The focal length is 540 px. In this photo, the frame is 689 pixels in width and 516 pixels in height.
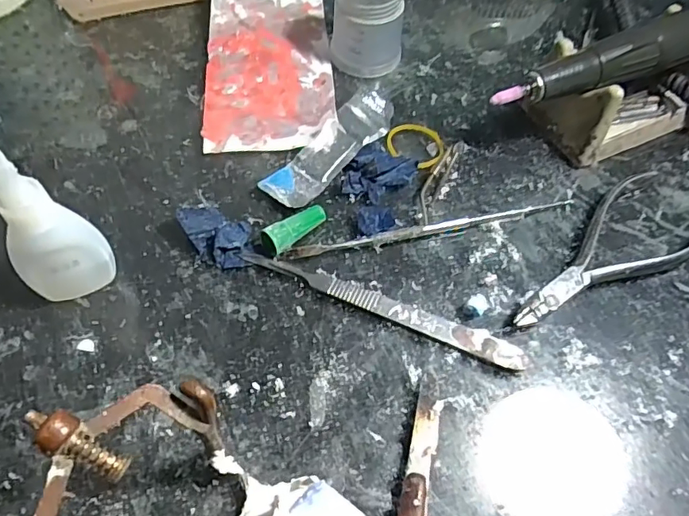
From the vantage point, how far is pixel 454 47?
35.0 centimetres

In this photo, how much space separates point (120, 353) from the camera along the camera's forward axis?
0.229 meters

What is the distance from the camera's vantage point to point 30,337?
231 millimetres

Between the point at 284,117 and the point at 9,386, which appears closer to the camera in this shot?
the point at 9,386

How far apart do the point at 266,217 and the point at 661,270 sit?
0.197 meters

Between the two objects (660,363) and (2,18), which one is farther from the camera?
(2,18)

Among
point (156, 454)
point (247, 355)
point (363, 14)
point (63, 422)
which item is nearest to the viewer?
point (63, 422)

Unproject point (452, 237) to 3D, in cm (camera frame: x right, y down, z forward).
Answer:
(5.4, -1.0, 26.9)

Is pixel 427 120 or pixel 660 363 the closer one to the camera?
pixel 660 363

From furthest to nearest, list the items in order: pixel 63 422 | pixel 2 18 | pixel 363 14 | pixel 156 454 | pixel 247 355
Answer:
pixel 2 18, pixel 363 14, pixel 247 355, pixel 156 454, pixel 63 422

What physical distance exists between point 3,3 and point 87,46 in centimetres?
6.1

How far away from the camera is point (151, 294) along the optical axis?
0.801 ft

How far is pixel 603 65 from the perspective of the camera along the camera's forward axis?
0.883 ft

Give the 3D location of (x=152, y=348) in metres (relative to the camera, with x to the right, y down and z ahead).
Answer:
(-0.082, 0.039, 0.230)

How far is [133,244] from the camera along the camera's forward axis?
259 millimetres

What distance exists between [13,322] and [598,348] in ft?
0.849

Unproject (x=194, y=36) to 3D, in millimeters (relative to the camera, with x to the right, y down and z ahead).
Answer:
(-96, -141, 342)

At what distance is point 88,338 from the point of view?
23.0 cm

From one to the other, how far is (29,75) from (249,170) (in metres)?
0.150

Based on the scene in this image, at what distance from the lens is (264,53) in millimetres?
333

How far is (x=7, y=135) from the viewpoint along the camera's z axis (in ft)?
0.953

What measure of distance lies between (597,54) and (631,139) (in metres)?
0.059

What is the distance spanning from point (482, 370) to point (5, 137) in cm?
27.5
